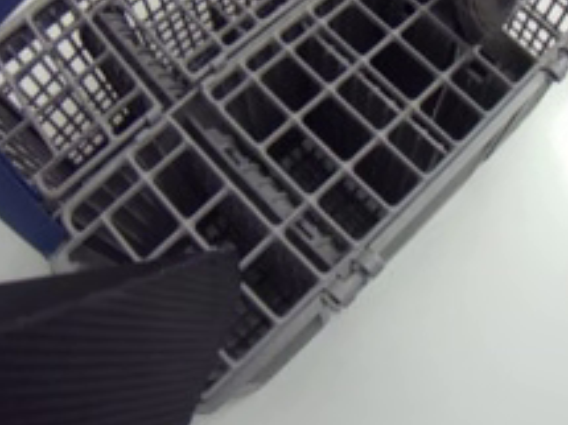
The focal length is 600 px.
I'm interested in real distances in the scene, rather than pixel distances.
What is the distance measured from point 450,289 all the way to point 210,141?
15.2 cm

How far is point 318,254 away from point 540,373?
158 mm

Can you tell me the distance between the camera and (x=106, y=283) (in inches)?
3.08

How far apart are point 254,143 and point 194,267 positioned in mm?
83

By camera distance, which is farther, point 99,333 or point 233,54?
point 233,54

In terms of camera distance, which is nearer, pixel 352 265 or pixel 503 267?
pixel 352 265

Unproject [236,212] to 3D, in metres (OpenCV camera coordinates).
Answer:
(-0.015, 0.000, 0.182)

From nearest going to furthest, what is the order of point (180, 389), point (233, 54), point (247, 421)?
point (180, 389) < point (233, 54) < point (247, 421)

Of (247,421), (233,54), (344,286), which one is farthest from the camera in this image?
(247,421)

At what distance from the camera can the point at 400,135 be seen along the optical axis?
181 millimetres

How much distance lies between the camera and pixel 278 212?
0.572 ft

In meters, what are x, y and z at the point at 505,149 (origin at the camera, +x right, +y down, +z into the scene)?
(0.115, -0.032, 0.294)

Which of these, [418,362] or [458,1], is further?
[418,362]

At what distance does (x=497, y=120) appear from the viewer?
174 millimetres

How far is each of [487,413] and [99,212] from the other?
0.195 metres

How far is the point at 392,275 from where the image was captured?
283 mm

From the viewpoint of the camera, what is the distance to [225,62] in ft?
0.600

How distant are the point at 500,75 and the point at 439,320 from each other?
137mm

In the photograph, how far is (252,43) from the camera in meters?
0.184

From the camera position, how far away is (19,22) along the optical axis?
194 mm

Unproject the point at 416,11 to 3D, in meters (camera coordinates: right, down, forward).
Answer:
(0.043, -0.067, 0.188)

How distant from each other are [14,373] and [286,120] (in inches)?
5.38

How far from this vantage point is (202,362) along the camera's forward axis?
0.334 feet
